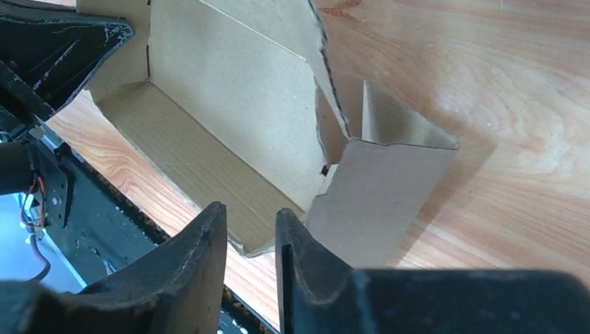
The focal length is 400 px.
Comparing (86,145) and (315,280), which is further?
(86,145)

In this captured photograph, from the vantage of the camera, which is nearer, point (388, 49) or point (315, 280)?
point (315, 280)

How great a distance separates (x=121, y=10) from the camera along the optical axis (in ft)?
0.858

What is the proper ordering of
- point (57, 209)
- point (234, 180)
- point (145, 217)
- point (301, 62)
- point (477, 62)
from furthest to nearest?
point (57, 209), point (145, 217), point (234, 180), point (301, 62), point (477, 62)

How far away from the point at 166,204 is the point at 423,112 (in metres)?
0.222

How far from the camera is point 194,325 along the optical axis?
9.9cm

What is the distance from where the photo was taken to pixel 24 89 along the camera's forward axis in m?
0.221

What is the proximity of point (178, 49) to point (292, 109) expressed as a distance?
4.20 inches

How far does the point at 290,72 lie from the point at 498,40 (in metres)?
0.102

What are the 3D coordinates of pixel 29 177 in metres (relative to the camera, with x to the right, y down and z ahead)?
(-0.317, 0.012, 0.451)

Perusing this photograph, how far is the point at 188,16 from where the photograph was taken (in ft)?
0.861

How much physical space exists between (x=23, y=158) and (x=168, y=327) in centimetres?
47.6

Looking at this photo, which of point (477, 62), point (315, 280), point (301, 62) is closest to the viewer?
point (315, 280)

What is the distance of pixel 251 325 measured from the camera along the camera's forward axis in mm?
283

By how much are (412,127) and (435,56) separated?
0.034 meters

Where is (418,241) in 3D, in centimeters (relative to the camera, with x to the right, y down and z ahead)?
(6.1, 3.7, 20.3)

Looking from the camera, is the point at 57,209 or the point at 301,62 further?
the point at 57,209

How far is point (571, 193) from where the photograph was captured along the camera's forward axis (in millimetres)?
164

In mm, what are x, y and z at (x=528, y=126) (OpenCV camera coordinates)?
(95, -16, 169)

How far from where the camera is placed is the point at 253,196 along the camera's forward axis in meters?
0.245

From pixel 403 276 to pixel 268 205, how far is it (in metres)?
0.208

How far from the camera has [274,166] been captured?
0.817 ft

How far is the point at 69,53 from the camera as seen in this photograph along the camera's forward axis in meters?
0.243
